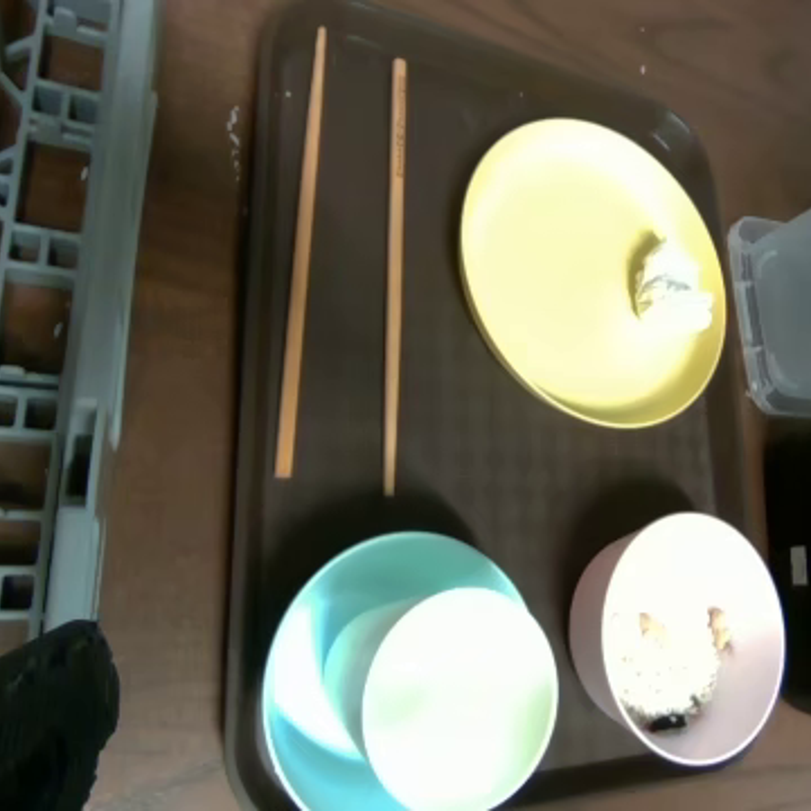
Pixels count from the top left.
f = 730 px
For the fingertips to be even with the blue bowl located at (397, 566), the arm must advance 17 centimetres.
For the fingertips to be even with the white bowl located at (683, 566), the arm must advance 25 centimetres.
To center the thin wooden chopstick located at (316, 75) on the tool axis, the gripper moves 7 centimetres left and 6 centimetres up.
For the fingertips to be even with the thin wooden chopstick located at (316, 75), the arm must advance 34 centimetres.
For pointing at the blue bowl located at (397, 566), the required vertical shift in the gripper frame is down.
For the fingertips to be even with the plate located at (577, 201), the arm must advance 38 centimetres.
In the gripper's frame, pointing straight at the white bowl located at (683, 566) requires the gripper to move down.
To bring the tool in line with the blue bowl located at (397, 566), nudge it left.
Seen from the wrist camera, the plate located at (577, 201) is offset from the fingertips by 7 centimetres right.
